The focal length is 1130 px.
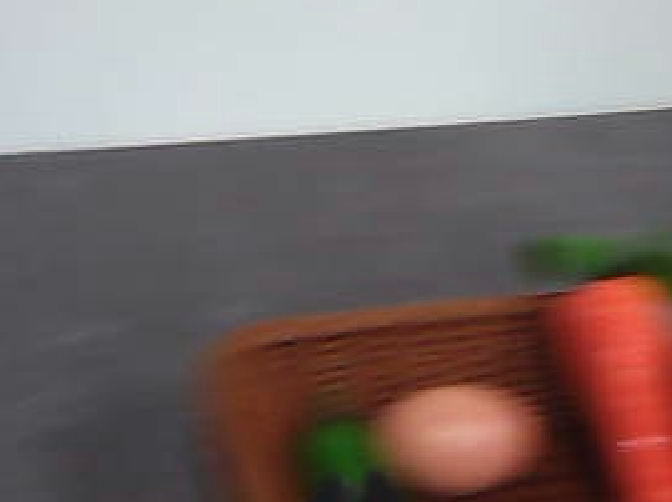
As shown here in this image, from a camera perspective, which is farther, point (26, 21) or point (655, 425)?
point (26, 21)

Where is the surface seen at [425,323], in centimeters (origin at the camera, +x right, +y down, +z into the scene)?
(3.7, 3.0, 47.1)

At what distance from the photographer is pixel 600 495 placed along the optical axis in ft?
1.493

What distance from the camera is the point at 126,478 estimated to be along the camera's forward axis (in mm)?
474

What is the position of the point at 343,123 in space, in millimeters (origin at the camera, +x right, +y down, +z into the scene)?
(5, -88, 777)

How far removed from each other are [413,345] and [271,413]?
66mm

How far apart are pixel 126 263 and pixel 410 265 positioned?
15.6 centimetres

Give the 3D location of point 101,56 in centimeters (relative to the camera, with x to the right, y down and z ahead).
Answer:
(-14.6, -12.2, 70.8)

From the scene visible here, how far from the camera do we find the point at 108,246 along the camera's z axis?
635 mm

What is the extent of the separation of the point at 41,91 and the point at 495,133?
0.306 m

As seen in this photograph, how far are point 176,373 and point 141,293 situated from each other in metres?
0.074

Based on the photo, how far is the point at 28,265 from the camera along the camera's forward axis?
0.614 metres

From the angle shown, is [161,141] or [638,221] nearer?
[638,221]

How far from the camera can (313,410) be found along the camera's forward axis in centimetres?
46.4

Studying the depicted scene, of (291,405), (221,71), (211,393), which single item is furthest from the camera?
(221,71)

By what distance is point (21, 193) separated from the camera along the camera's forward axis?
68.4cm

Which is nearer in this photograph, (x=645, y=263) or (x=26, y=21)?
(x=645, y=263)

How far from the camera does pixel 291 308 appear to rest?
1.932ft

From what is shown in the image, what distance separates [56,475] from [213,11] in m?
0.343

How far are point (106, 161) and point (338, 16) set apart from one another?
17.7 cm

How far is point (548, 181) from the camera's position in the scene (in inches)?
28.69

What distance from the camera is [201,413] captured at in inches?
20.19

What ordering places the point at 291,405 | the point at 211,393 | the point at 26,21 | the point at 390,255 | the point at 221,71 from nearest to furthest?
the point at 211,393, the point at 291,405, the point at 390,255, the point at 26,21, the point at 221,71
